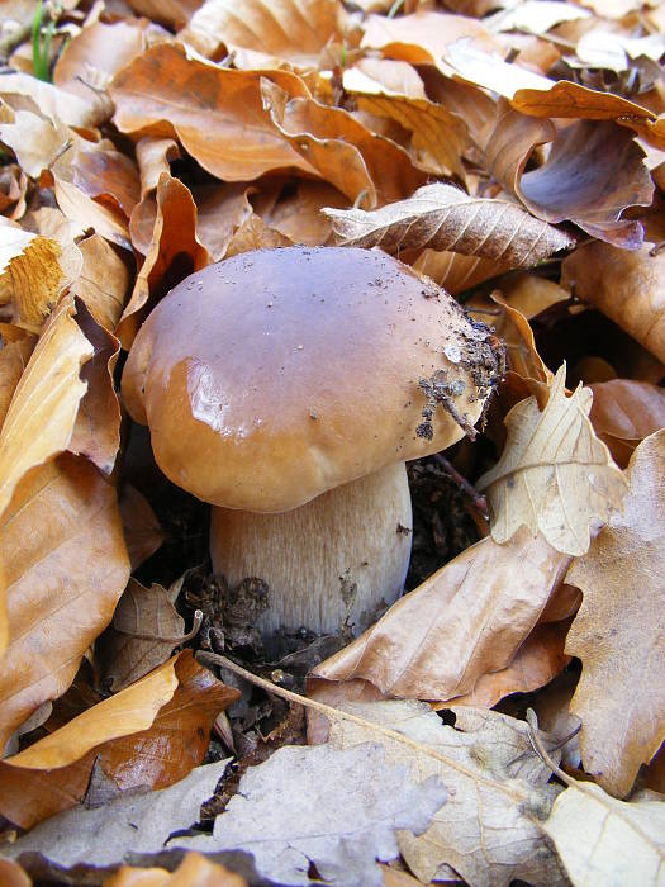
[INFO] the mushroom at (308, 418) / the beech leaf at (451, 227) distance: 96mm
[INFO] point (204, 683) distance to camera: 247mm
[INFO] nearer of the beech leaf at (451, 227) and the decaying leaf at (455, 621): the decaying leaf
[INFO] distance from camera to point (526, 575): 257mm
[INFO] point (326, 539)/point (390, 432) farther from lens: point (326, 539)
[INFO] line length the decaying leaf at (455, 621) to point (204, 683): 62mm
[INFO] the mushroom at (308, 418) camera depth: 229mm
